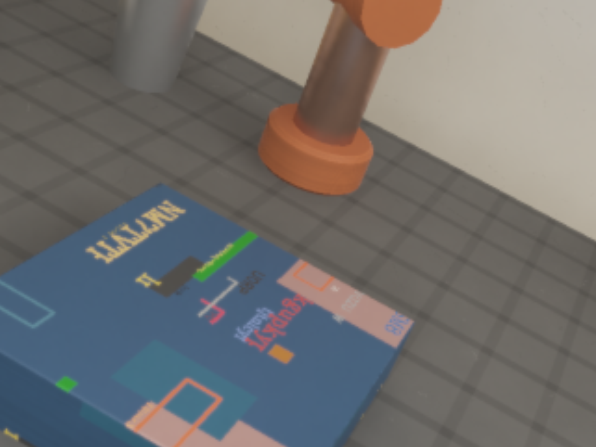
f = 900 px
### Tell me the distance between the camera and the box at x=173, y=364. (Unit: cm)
Looks like 40.3 centimetres.

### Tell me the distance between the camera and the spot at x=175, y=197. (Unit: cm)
Looks like 51.7 centimetres.

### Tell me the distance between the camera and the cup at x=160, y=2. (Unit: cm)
Looks like 66.0 centimetres.

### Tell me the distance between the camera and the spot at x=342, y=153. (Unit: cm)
Looks like 64.8 centimetres.

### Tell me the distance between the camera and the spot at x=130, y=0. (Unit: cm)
Looks like 66.8 centimetres.

